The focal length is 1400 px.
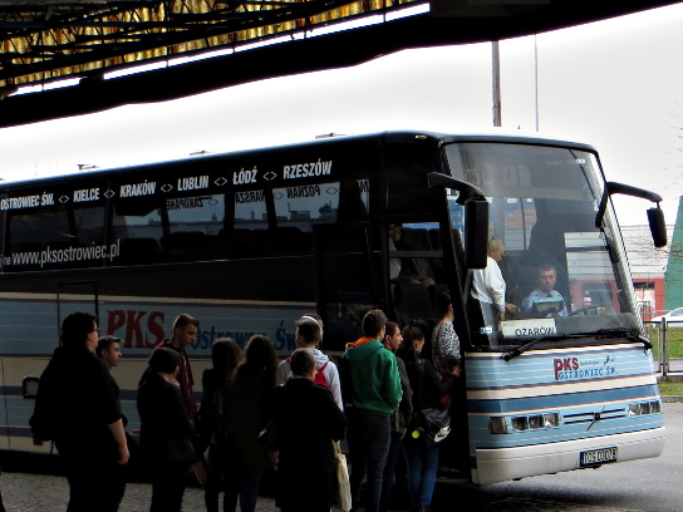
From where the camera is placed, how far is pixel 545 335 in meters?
12.3

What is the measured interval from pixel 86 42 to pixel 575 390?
13.2m

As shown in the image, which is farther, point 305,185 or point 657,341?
point 657,341

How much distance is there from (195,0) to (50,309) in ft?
24.8

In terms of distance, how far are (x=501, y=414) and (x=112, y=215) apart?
5.82 m

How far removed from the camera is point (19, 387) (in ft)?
54.9

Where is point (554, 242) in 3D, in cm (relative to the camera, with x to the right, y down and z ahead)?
(193, -12, 1269)

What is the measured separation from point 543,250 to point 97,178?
5.86 metres

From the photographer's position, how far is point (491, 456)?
38.9 ft

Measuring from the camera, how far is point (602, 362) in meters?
12.6

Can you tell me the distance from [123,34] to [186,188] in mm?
7974

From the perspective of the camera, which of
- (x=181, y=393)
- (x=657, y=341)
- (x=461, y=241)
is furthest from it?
(x=657, y=341)

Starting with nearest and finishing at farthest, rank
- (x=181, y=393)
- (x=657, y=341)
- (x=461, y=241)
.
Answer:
(x=181, y=393) → (x=461, y=241) → (x=657, y=341)

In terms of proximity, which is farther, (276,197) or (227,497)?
(276,197)

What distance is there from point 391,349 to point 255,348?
1183 mm

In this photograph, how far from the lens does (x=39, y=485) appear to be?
1577cm

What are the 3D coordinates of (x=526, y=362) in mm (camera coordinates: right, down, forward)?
(1605, 919, 12099)

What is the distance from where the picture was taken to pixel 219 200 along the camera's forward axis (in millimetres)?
14497

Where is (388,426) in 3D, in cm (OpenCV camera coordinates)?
(36, 132, 1081)

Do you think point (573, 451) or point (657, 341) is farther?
point (657, 341)

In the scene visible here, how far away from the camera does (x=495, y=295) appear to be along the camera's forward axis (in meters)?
12.2

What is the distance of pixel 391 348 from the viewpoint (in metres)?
11.0

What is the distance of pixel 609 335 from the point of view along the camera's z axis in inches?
504
